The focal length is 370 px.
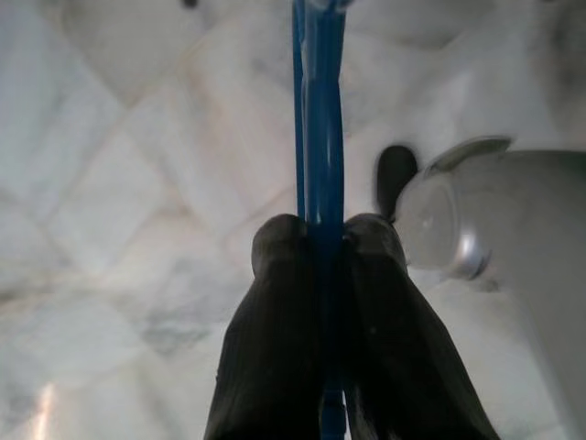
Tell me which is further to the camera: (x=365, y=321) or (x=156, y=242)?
(x=156, y=242)

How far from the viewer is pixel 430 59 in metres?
0.528

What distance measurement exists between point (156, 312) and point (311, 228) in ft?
2.330

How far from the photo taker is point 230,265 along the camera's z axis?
65.4cm

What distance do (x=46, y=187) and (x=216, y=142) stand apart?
0.374 metres

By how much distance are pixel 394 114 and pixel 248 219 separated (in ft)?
0.936

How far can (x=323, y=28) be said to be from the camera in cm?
7.3

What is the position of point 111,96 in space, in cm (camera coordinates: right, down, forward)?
(-31.3, -20.7, 62.8)

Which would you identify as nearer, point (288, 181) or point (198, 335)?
point (288, 181)

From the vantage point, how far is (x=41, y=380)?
2.771 feet

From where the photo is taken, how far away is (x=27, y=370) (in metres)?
0.852

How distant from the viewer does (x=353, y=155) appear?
56.8 centimetres

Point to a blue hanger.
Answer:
(318, 119)

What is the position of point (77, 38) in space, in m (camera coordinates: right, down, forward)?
(-0.364, -0.302, 0.616)

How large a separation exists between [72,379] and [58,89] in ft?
2.026

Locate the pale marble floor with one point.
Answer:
[120, 183]

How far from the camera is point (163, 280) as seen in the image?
0.695 metres

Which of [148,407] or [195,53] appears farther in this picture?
[148,407]

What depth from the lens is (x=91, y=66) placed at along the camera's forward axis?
0.623m
